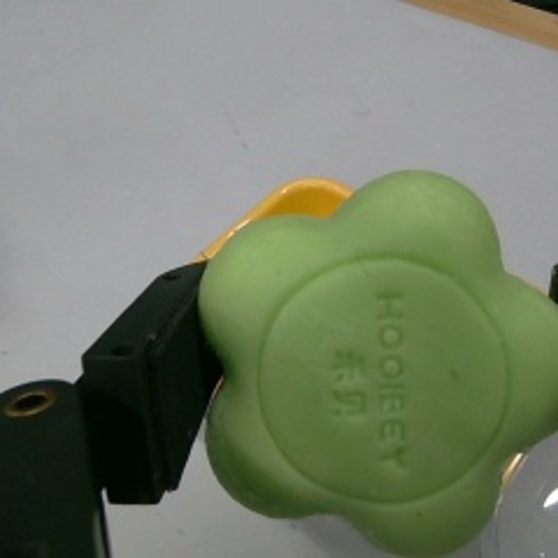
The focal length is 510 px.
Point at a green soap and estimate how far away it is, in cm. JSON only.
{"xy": [403, 361], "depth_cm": 7.1}
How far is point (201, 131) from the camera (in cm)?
29.3
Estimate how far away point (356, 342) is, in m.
0.07
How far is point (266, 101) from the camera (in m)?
0.31
